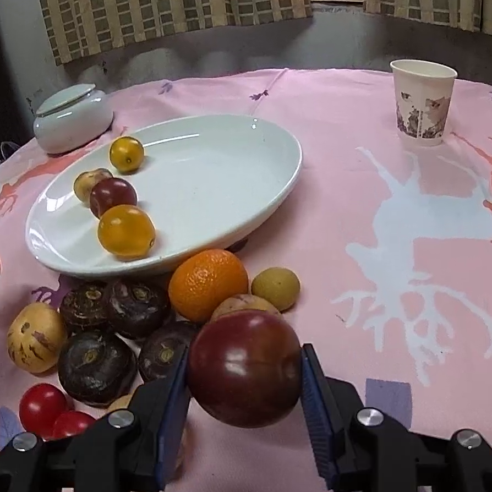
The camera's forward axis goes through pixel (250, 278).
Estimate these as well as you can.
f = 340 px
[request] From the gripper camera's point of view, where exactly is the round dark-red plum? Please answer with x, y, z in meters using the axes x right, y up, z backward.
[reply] (-0.001, -0.030, -0.099)
